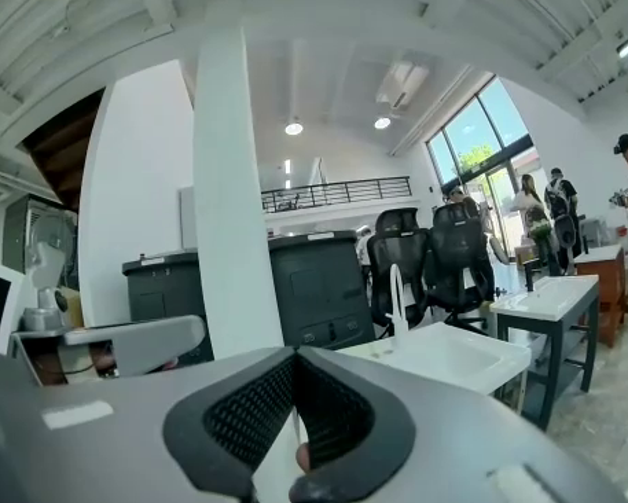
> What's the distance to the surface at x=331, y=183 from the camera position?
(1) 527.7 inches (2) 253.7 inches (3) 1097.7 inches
(2) 253.7 inches
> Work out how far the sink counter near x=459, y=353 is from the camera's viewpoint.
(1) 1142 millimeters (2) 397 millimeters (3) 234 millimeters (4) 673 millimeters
(4) 673 millimeters
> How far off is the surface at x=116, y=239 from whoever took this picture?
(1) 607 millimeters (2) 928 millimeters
(2) 928 millimeters
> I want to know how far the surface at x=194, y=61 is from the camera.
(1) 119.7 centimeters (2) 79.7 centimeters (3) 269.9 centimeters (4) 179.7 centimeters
(3) 269.9 centimeters
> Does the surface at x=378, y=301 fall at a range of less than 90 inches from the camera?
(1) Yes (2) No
(1) Yes
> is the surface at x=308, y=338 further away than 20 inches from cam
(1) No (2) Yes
(2) Yes
